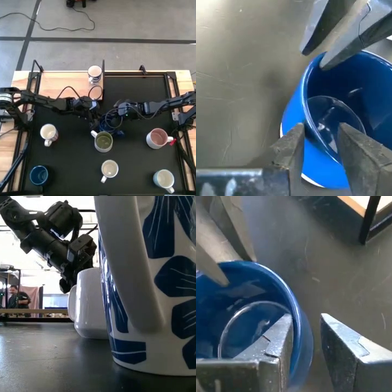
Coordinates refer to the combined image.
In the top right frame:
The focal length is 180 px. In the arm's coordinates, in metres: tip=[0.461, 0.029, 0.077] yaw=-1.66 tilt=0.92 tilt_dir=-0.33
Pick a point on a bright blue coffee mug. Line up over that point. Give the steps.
Bright blue coffee mug: at (369, 109)
Spot straight below the gripper: (294, 155)
Offset right in the picture ≈ 0.060 m
Offset up in the picture ≈ 0.037 m
Picture right, in the arm's axes = (cos(yaw), sin(yaw)) = (cos(-1.66), sin(-1.66)) = (-0.089, -0.996)
Picture up, in the arm's axes = (-sin(yaw), cos(yaw)) = (0.996, -0.089)
Move = offset right · picture right + offset up · picture up = 0.060 · (-0.089, -0.996) + 0.037 · (0.996, -0.089) = (0.032, -0.063) m
Goal = tip + move = (0.461, 0.029) + (0.032, -0.063) = (0.493, -0.034) m
Length of the move = √(0.032² + (-0.063)²) = 0.071 m
Lined up already (within 0.02 m)? 0.071 ≥ 0.02, so no
